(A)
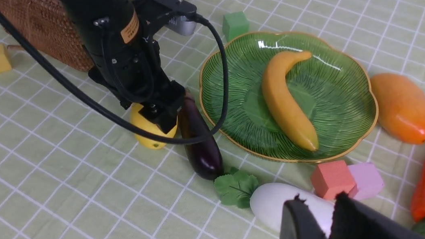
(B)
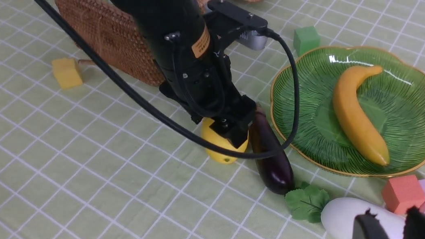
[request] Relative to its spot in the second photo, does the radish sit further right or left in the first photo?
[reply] left
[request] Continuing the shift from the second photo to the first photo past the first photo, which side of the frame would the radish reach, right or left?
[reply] left
